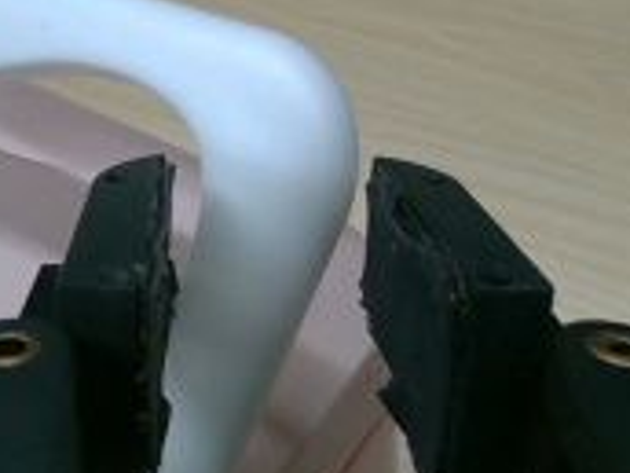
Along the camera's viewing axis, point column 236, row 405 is 10.9 cm out.
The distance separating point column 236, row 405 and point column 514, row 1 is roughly 35.9 cm.
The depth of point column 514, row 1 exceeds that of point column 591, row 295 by 9.9 cm.
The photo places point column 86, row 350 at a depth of 7.5 cm.
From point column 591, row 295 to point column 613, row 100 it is 10.4 cm.
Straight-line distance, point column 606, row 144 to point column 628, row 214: 3.7 cm.
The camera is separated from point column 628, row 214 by 33.9 cm.
